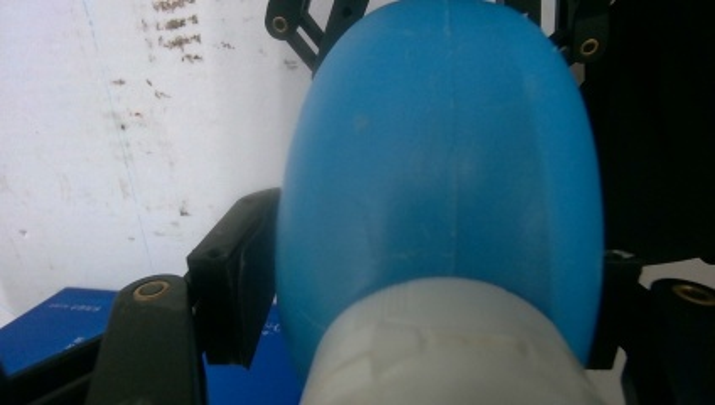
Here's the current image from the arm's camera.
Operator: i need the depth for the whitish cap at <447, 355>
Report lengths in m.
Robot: approx. 0.051 m
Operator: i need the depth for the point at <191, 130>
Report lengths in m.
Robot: approx. 0.264 m
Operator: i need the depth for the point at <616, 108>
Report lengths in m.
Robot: approx. 0.349 m
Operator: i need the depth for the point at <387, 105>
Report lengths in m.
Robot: approx. 0.069 m
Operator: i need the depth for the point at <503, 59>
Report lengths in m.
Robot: approx. 0.068 m
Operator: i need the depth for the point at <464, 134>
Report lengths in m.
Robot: approx. 0.066 m
